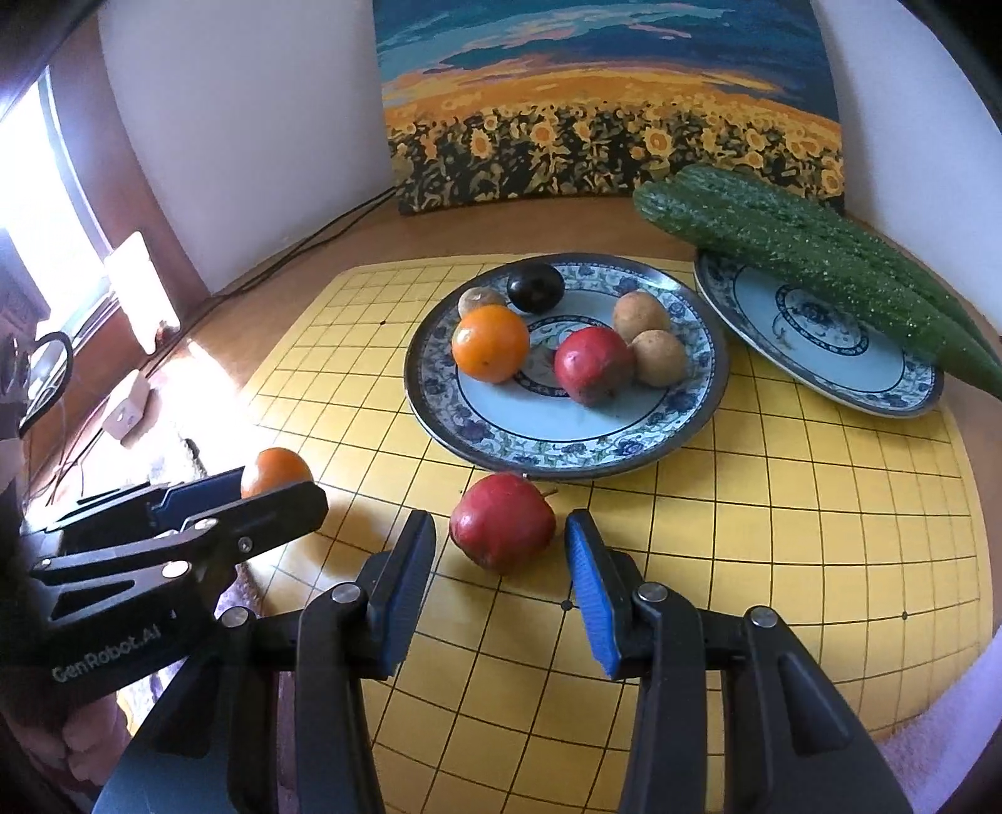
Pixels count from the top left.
[request] Which lies at the greater depth: the blue-patterned plate at (520, 425) or the sunflower painting?
a: the blue-patterned plate b: the sunflower painting
[reply] b
[request] Not the length, the width: how wide is the red fruit at (502, 521)?
a: 1.4 centimetres b: 2.8 centimetres
[reply] b
[request] Please tell me the depth of the red fruit at (502, 521) as seen from the camera.
a: 6.1 centimetres b: 10.4 centimetres c: 17.7 centimetres
[reply] b
